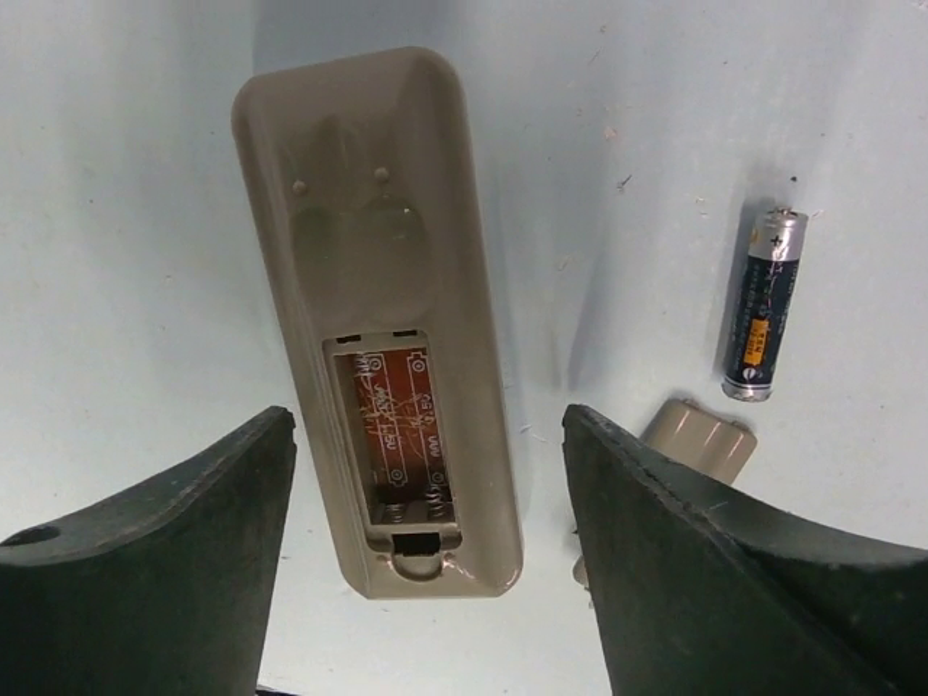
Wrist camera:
Operator: Need depth of the dark battery from the camera.
Robot: 129 mm
Operator: how long the dark battery in real life
Robot: 43 mm
